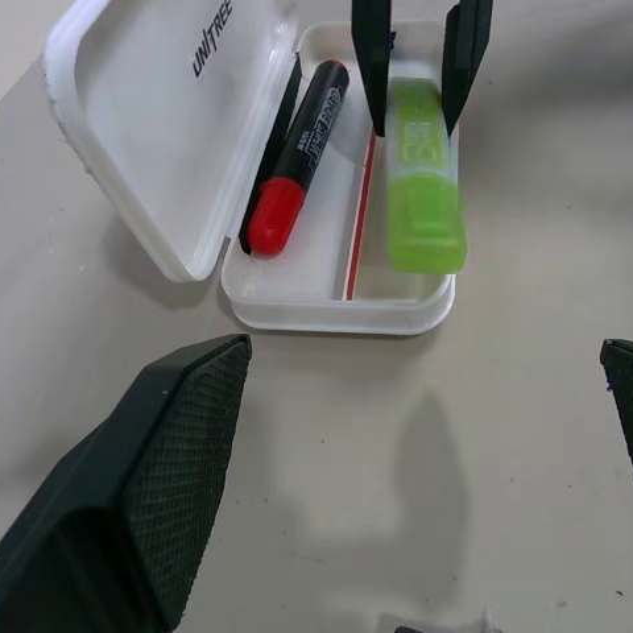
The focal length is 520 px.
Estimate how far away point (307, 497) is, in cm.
14.5
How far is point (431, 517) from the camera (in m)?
0.14
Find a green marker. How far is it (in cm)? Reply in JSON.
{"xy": [427, 243], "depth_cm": 14.4}
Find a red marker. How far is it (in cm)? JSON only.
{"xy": [284, 190], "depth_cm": 18.9}
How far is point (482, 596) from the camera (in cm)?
12.8
